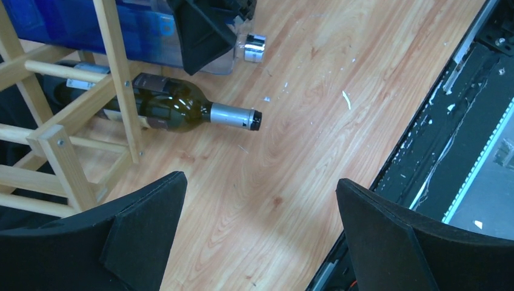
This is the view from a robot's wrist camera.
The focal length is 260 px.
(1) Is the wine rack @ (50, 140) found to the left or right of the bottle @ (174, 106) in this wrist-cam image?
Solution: left
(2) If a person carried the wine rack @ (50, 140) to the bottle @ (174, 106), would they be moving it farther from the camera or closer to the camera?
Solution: farther
